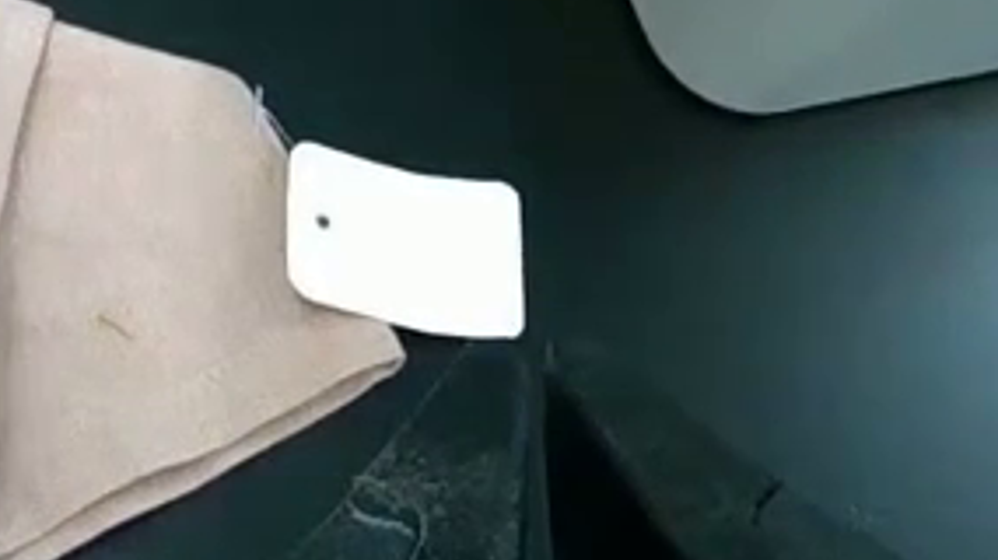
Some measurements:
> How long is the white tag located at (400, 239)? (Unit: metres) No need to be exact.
About 0.05m
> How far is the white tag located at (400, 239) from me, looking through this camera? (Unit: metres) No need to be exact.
About 0.22m
